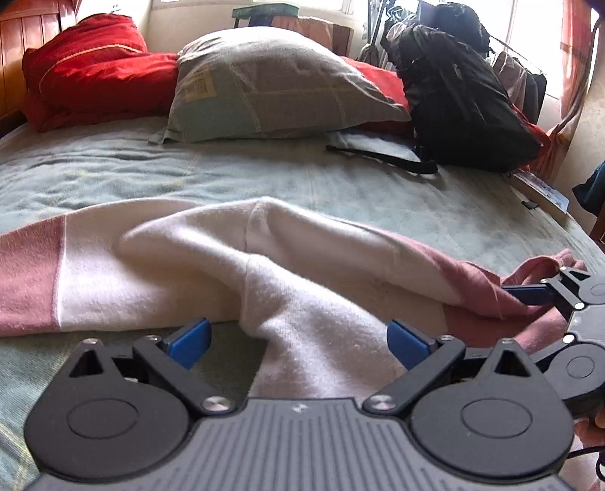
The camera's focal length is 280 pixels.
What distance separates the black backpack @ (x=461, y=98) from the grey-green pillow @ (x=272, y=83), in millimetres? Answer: 355 mm
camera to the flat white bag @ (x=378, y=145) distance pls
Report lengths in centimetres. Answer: 51.4 cm
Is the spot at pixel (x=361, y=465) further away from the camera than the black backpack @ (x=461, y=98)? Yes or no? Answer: No
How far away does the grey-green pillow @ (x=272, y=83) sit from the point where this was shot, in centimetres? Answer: 42.5 cm
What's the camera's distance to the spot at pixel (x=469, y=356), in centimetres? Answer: 8.2 cm
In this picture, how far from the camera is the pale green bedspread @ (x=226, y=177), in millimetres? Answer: 326 mm
